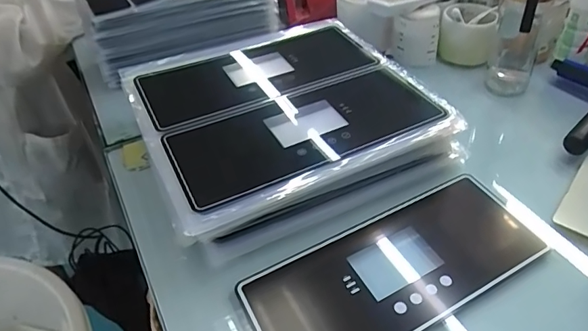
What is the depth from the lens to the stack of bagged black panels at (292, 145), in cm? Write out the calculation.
Edge pixels: (170, 218), (460, 115)
Actual span parallel to the image plane ≈ 37.5 cm
Span in pixels = √((460 - 170)² + (218 - 115)²) = 308 px
Focal length ≈ 450 px
Depth = focal length × actual span / span in pixels = 450 × 37.5 / 308 = 54.8 cm
